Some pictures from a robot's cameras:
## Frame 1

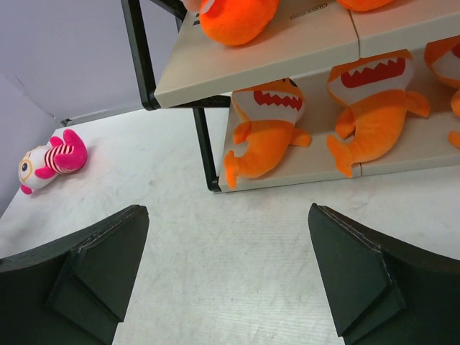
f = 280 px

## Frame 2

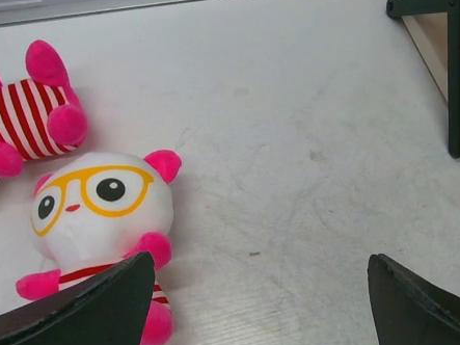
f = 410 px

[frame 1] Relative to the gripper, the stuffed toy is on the right.
